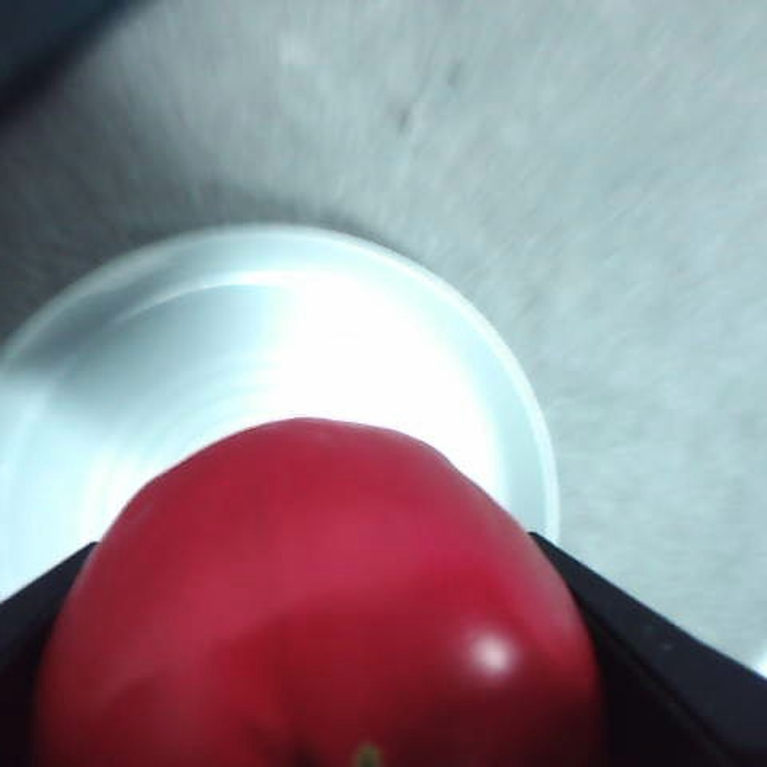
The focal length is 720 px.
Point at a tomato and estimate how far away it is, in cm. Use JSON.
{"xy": [317, 601], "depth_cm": 7.4}
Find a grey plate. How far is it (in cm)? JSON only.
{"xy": [35, 433], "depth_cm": 21.3}
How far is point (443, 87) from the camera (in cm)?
24.3
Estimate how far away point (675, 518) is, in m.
0.28
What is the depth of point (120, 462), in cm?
22.0
